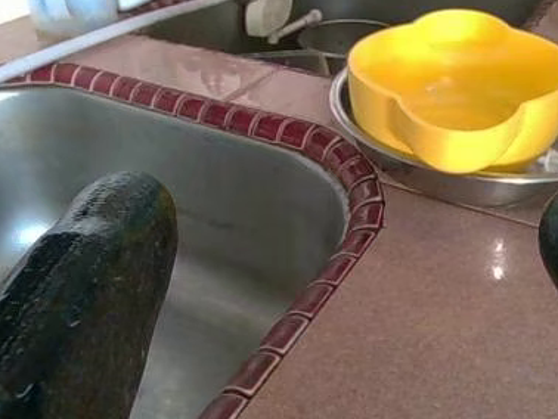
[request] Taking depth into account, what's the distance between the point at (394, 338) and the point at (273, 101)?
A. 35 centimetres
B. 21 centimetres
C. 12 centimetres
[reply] B
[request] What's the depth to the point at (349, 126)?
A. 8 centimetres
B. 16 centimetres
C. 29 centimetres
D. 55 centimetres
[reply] C
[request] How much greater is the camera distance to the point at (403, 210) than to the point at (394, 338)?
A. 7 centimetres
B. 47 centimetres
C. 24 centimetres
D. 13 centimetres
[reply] A
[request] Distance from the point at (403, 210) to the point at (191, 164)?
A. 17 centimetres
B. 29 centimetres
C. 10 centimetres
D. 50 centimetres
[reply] A
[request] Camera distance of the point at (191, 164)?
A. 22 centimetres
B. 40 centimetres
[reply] B
